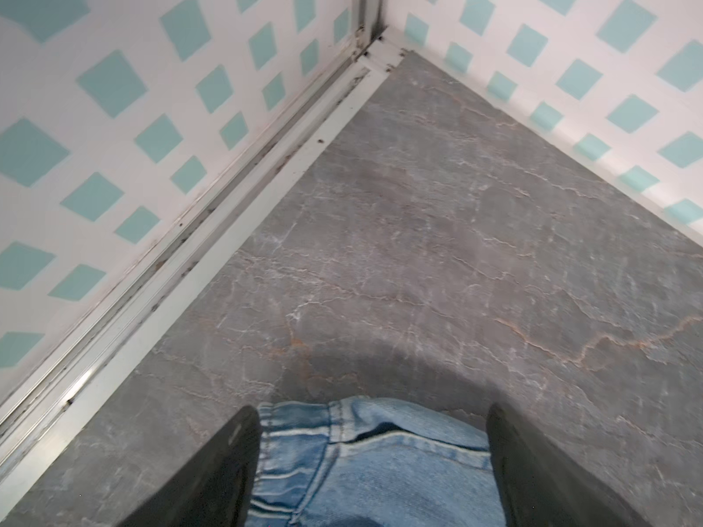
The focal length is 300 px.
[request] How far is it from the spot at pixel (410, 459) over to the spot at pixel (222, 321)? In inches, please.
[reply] About 6.6 in.
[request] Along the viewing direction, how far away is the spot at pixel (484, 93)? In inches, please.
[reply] About 12.5 in.
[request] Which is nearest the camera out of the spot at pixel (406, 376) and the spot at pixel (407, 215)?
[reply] The spot at pixel (406, 376).
